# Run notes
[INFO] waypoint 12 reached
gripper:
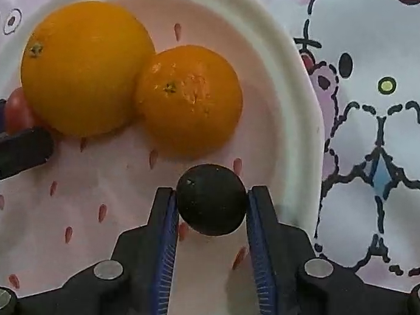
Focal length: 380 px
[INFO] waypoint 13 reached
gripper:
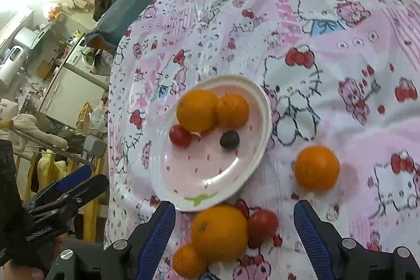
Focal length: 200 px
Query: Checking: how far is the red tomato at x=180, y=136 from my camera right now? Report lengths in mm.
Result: Roughly 286 mm.
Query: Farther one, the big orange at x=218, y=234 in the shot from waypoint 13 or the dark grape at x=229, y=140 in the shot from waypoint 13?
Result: The dark grape.
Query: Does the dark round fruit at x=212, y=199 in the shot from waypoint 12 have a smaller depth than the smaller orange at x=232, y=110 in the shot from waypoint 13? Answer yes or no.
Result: Yes.
